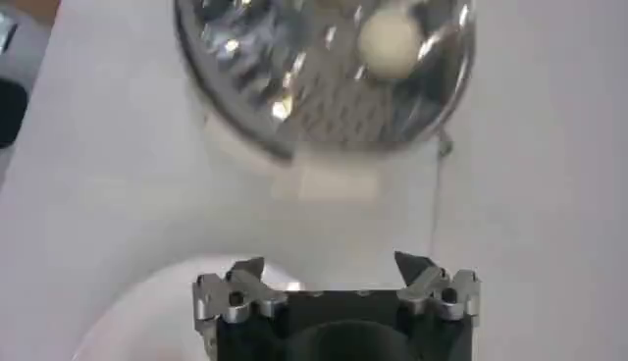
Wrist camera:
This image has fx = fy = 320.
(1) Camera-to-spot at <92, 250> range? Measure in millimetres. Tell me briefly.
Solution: 376 mm, roughly.
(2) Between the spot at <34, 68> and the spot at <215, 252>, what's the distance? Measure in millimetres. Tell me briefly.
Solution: Best guess: 734 mm.
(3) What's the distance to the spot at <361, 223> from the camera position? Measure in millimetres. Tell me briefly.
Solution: About 515 mm from the camera.
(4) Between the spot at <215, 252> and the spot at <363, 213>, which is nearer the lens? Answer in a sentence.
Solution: The spot at <215, 252> is nearer the lens.
